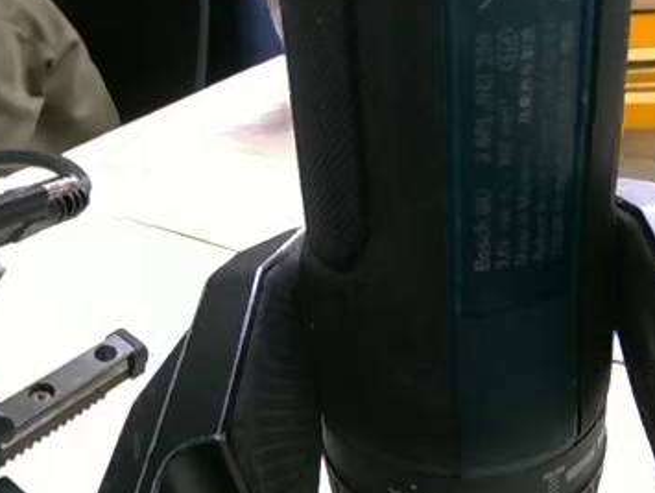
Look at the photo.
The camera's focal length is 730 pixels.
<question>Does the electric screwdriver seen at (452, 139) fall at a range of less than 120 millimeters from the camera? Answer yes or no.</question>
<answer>Yes.</answer>
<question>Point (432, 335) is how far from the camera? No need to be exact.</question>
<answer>Around 73 millimeters.</answer>
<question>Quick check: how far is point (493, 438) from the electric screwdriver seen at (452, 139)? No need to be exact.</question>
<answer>Around 34 millimeters.</answer>
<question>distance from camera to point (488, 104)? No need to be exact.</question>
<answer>Around 63 millimeters.</answer>
